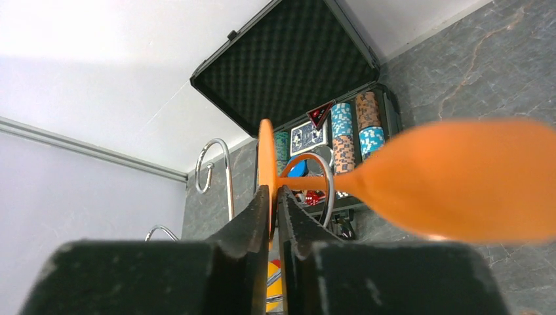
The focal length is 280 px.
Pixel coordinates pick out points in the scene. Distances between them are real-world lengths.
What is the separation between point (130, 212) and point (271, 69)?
70.4 cm

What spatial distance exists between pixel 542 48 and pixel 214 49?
523mm

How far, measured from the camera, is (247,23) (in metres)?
0.477

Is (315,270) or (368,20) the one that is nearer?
(315,270)

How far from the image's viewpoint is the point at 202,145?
0.895m

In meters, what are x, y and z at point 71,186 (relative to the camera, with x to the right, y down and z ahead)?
(-0.605, 0.081, 0.830)

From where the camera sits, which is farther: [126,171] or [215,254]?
[126,171]

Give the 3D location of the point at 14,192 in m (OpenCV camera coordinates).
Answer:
(-0.683, 0.089, 0.733)

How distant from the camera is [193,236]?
2.891ft

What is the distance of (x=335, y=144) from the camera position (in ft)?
1.642

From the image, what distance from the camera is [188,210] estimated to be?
0.952 m

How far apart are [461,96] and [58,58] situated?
763 mm

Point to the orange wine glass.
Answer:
[459, 180]

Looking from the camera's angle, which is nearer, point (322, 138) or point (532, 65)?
point (532, 65)

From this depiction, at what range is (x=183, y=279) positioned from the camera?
3.2cm

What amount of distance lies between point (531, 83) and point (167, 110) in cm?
72.6

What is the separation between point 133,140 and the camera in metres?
0.863

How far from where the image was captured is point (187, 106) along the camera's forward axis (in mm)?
728
